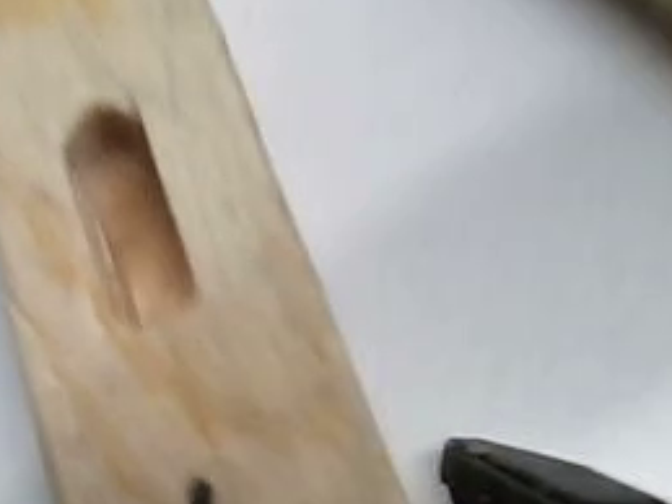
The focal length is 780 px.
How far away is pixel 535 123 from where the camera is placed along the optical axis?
12.8 centimetres

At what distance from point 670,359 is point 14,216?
0.286ft

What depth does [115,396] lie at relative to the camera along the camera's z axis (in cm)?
8.6

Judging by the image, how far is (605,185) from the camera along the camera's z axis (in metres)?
0.124

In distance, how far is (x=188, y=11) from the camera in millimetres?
108

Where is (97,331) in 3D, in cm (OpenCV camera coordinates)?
(-2.8, 0.9, 8.9)

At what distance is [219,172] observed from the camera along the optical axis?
0.322ft

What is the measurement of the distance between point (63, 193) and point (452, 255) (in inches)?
2.23

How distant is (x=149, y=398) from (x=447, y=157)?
62 millimetres

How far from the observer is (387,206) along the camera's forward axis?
4.87 inches

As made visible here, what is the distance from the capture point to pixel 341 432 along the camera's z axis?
0.284 ft

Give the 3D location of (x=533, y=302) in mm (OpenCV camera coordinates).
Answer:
(27, 8, 118)

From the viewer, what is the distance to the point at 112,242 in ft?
0.316

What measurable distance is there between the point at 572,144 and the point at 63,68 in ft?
0.238

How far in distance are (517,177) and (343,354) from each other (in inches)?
1.83

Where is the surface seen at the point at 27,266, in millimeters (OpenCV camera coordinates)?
(-37, 1, 91)

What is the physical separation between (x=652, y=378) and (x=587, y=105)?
0.133 ft

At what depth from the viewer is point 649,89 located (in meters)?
0.129
